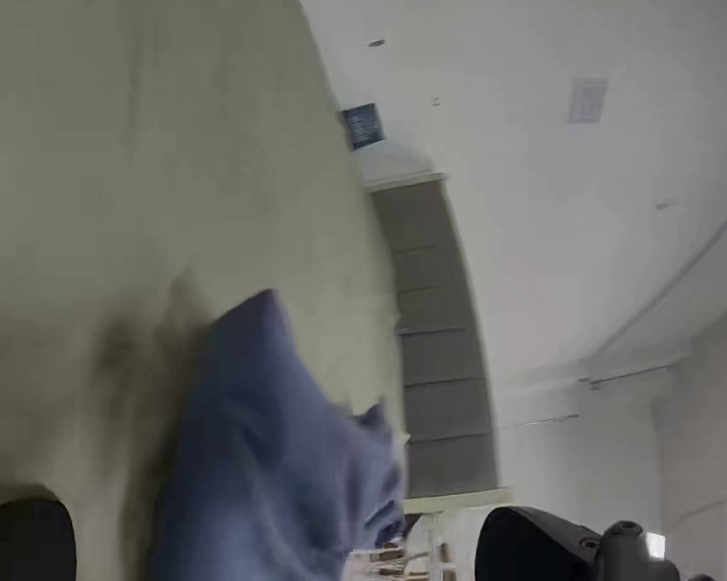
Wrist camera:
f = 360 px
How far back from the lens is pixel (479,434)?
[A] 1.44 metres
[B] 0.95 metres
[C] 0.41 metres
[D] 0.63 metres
[B] 0.95 metres
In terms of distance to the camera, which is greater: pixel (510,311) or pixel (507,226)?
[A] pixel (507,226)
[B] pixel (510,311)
[B] pixel (510,311)
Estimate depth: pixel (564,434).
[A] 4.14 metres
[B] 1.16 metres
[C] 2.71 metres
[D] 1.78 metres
[A] 4.14 metres
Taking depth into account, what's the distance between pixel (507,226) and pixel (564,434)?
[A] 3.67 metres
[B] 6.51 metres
[A] 3.67 metres
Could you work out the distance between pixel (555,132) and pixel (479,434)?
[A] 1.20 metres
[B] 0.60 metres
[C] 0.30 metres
[A] 1.20 metres
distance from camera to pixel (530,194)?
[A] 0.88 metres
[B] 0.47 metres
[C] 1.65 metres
[C] 1.65 metres
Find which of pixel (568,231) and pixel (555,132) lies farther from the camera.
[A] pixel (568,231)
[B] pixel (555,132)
[A] pixel (568,231)
